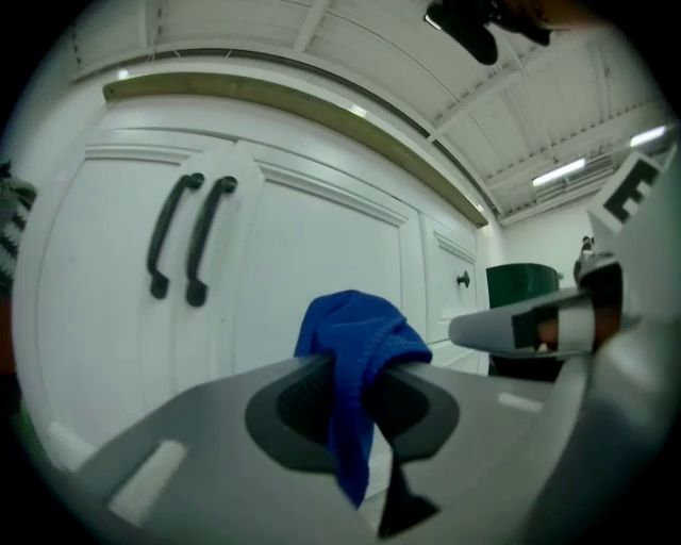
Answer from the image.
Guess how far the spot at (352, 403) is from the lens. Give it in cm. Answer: 7.8cm
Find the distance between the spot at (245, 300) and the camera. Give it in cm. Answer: 12.5cm
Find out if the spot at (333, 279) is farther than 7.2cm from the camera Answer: yep
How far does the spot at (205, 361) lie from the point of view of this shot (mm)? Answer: 96mm
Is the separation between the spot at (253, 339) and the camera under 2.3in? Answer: nope
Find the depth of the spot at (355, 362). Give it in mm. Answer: 82mm
